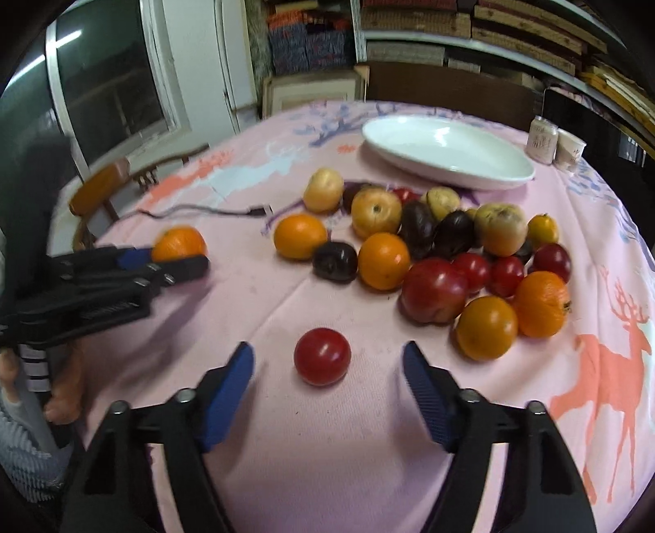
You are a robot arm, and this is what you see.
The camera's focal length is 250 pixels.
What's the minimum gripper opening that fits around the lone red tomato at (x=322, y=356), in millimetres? Roughly 29 millimetres.
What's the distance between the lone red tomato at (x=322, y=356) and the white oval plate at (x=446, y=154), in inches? Roughly 13.6 inches.
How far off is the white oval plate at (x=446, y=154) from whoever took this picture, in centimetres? Roughly 31.3 centimetres.
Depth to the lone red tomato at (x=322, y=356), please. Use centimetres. Roughly 12.2 centimetres.
